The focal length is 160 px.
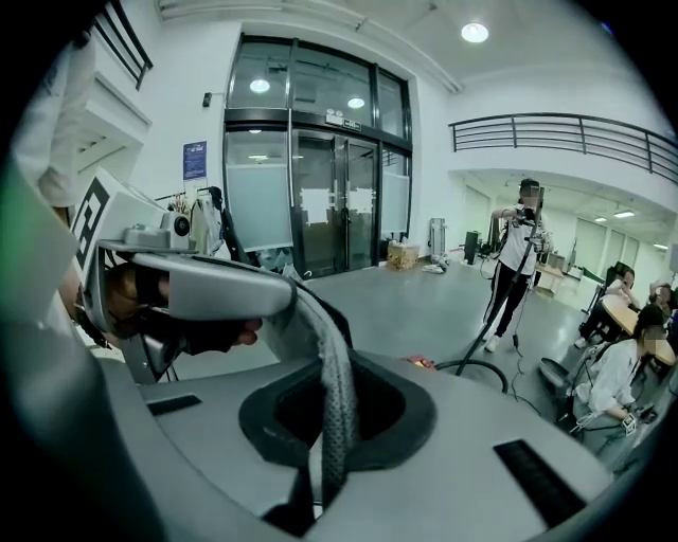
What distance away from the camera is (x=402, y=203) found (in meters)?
3.30

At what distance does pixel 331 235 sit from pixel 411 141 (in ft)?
9.32

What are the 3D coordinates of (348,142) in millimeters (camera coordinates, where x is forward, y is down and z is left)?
(2317, -2225, -106)

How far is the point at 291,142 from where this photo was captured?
6.315ft

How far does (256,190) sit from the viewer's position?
2.02 m

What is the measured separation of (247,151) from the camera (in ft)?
5.79

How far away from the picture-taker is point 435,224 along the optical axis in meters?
3.52

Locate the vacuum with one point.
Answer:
(424,363)

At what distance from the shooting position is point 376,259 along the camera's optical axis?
3.40m

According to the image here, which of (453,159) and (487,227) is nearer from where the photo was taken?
(453,159)

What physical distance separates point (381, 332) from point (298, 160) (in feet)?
8.58

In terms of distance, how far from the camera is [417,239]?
3498 millimetres

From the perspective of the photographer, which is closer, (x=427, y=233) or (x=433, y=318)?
(x=433, y=318)

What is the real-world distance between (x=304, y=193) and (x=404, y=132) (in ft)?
9.03

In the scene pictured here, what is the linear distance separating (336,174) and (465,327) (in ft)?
9.60

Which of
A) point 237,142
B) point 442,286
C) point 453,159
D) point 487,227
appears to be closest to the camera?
point 237,142

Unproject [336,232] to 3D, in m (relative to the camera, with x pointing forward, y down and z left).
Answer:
(2.817, -0.705, 0.097)

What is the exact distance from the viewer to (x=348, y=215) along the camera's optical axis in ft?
9.20
